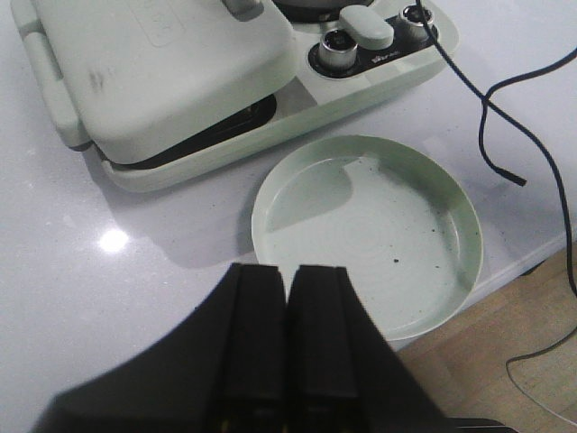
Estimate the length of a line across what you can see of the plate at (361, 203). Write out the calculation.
Real size: about 18.4 cm
Opposite edges: (267, 175), (474, 282)
Apparent size = sqrt((474 - 267)^2 + (282 - 175)^2) = 233 px
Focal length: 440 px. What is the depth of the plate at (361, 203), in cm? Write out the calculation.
Depth = focal length * real size / apparent size = 440 * 18.4 / 233 = 34.7 cm
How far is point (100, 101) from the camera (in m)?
0.305
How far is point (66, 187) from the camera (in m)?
0.389
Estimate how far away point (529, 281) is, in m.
1.214
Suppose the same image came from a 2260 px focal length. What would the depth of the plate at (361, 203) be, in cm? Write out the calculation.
Depth = focal length * real size / apparent size = 2260 * 18.4 / 233 = 178.5 cm
